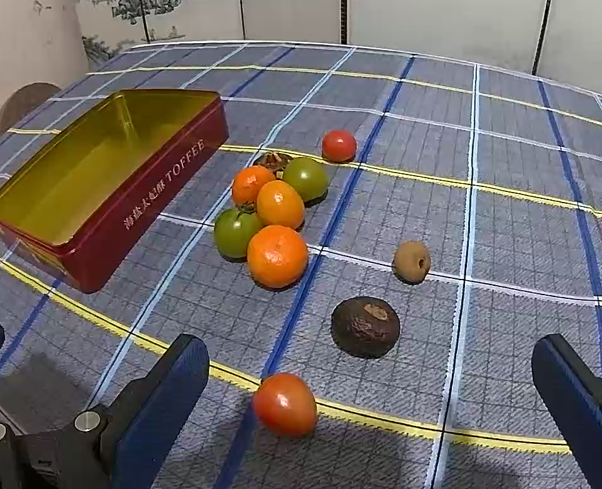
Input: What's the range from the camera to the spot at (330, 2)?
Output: 34.1 inches.
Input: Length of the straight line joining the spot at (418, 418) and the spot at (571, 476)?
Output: 3.8 inches.
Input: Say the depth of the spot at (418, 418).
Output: 7.4 inches.
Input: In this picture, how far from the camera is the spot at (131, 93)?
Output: 16.5 inches.
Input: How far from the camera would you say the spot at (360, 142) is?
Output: 14.7 inches.
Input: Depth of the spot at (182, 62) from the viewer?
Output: 24.2 inches.
